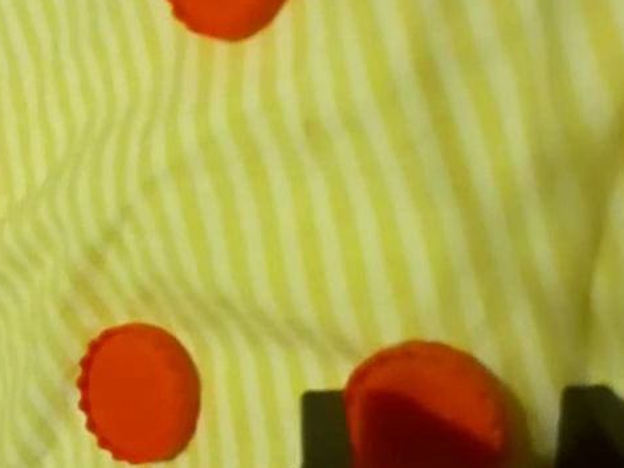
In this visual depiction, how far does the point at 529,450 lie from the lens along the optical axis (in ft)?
0.52

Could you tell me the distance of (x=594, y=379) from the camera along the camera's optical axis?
5.97 inches

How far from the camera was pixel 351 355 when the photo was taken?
18.0cm

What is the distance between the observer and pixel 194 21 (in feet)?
0.67

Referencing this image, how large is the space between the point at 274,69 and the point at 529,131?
56 mm

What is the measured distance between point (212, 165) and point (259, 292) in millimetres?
28

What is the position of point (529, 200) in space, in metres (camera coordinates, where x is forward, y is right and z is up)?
(0.158, 0.035, 0.005)

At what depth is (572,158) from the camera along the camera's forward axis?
0.15 m

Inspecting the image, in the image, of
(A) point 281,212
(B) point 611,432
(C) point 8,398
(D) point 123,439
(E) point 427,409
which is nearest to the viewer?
(B) point 611,432

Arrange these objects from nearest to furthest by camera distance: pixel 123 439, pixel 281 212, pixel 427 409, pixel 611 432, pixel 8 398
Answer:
1. pixel 611 432
2. pixel 427 409
3. pixel 281 212
4. pixel 123 439
5. pixel 8 398

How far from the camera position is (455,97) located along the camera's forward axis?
16.6 cm

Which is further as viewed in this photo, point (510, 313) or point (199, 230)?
point (199, 230)

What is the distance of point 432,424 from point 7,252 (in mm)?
129

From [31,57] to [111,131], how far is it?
0.04m

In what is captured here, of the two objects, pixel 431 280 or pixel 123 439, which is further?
pixel 123 439

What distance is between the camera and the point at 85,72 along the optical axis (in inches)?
8.98

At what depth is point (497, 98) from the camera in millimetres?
162

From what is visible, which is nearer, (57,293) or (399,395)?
(399,395)

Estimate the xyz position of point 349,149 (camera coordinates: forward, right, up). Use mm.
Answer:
(180, 7, 15)

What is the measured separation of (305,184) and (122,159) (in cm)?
5.3

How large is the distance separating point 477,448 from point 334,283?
0.04m

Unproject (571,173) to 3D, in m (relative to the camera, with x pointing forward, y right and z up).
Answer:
(0.153, 0.040, 0.009)

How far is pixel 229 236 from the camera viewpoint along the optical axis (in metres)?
0.20
